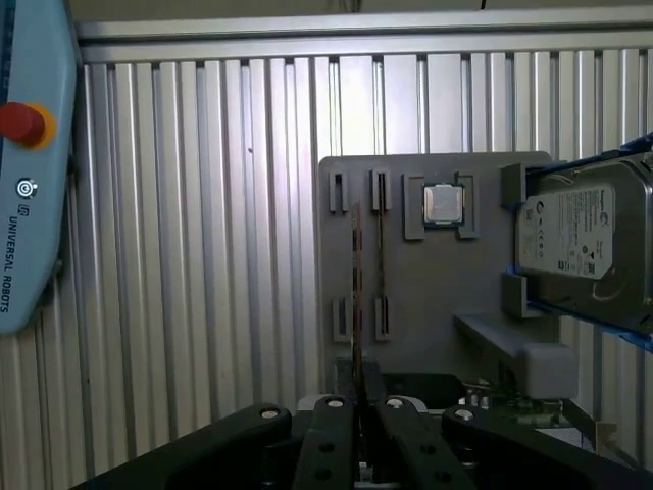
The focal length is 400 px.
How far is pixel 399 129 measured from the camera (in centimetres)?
35.7

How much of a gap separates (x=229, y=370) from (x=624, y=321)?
0.302 m

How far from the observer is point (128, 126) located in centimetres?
35.6

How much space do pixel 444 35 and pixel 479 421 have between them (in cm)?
34.9

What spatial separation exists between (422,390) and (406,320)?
0.072 meters

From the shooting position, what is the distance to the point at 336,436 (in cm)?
9.4

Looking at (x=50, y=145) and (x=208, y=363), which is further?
(x=208, y=363)

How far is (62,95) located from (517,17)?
38.8cm

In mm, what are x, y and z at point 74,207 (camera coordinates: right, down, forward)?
(-226, -37, 359)

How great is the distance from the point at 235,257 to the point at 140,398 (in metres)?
0.156

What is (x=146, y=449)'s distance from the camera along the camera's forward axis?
0.369 metres

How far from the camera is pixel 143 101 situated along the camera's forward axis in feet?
1.165

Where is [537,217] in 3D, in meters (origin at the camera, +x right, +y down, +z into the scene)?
(0.165, -0.025, 0.315)

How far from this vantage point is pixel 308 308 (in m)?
0.364

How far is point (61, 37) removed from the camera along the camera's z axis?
315mm

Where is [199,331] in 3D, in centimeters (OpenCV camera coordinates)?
(-11.5, 7.4, 36.4)

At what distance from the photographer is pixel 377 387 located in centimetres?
12.9

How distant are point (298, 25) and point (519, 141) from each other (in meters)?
0.221

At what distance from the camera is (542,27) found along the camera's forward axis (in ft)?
1.165

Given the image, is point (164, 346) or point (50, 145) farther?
point (164, 346)
